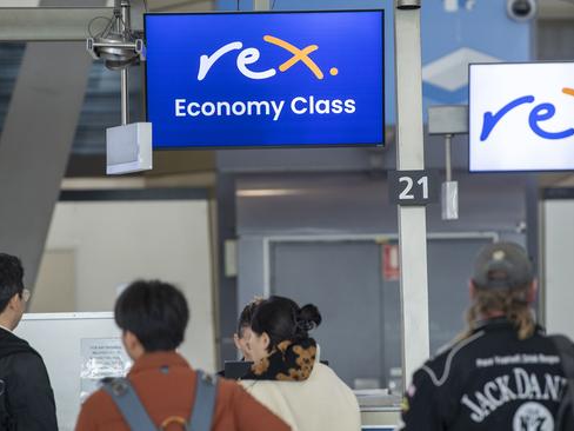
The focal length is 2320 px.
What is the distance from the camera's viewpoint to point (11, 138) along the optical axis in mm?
16020

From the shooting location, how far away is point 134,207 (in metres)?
19.1

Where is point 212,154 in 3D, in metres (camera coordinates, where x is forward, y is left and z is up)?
(17.76, 0.57, 0.46)

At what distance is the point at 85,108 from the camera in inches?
800

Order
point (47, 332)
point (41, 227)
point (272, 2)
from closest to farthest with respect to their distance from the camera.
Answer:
point (47, 332)
point (272, 2)
point (41, 227)

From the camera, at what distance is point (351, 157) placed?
17767mm

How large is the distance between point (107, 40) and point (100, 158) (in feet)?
29.9

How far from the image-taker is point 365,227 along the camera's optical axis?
1747 centimetres

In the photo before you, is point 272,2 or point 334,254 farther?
point 334,254

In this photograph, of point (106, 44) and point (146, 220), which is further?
point (146, 220)

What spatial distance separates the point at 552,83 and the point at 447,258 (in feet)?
18.6

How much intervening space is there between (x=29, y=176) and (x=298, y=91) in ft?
16.9

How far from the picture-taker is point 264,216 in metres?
17.5

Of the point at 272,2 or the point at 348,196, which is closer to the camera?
the point at 272,2

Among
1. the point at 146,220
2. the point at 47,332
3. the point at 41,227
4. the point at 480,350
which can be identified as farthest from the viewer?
the point at 146,220

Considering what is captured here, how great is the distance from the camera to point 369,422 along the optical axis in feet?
34.4

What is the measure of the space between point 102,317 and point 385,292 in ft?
23.6

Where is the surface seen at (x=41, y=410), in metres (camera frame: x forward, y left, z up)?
(7.33, 0.77, -0.61)

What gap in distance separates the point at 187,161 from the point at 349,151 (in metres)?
1.41

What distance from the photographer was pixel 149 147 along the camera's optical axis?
34.5ft

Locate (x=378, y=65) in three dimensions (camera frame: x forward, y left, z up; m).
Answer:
(11.12, -0.44, 0.72)

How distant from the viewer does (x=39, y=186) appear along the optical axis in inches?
626

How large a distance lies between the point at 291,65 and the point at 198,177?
7.45 m
